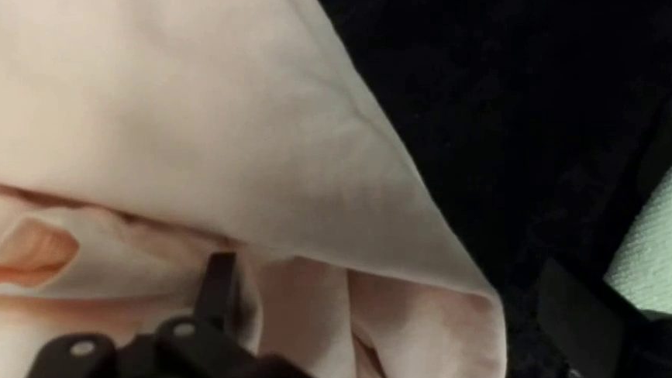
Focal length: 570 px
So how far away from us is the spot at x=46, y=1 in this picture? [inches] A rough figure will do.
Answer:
6 in
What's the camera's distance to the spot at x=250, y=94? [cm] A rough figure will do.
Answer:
15 cm
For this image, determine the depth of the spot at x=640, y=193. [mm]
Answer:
243 mm
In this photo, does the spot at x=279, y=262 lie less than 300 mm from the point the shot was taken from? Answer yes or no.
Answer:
Yes
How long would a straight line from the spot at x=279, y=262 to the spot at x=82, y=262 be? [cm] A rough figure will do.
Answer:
5 cm
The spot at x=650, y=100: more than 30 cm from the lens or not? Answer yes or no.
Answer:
No
